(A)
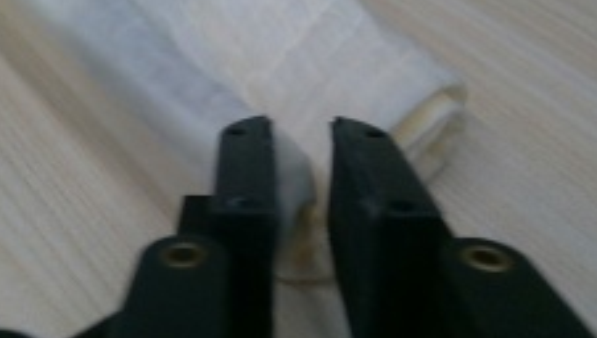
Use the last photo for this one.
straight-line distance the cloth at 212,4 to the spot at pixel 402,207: 3.1 inches.
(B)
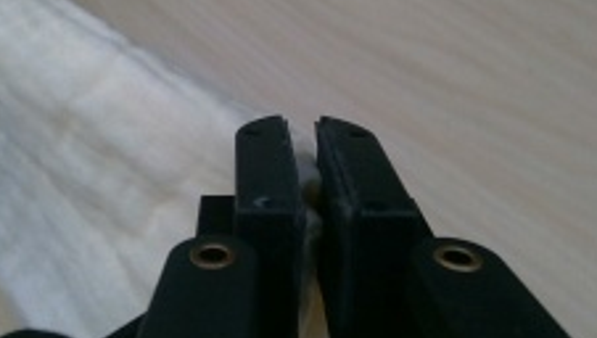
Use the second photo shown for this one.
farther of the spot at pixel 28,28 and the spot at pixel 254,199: The spot at pixel 28,28.
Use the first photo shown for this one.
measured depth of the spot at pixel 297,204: 4.0 inches.
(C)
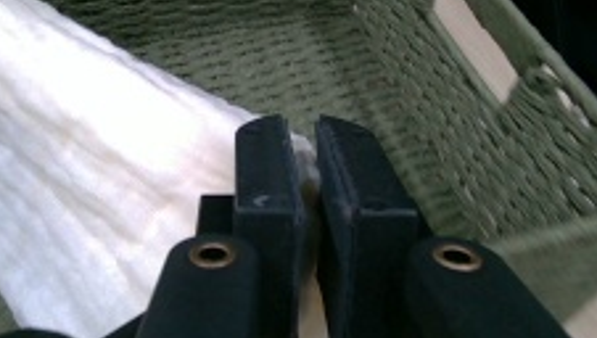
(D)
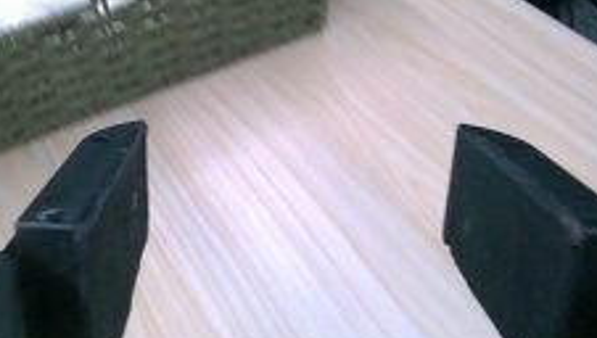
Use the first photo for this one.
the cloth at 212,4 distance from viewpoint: 5.2 inches.
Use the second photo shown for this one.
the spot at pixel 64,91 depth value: 4.3 inches.
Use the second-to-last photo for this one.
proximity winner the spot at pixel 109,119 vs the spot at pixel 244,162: The spot at pixel 244,162.
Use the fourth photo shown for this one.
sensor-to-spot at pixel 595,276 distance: 2.9 inches.
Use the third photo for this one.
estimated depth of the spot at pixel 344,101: 14.9 inches.
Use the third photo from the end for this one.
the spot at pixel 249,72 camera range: 10.1 inches.
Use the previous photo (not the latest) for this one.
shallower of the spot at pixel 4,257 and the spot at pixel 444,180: The spot at pixel 4,257.
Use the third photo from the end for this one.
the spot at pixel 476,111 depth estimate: 10.0 inches.
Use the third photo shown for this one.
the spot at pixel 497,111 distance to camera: 11.7 inches.
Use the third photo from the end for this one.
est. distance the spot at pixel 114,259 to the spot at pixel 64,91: 1.5 inches.
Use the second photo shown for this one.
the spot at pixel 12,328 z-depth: 7.4 inches.
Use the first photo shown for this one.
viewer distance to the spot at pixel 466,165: 5.6 inches.
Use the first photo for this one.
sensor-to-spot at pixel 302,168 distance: 4.2 inches.
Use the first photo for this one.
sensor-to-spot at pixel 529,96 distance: 6.0 inches.
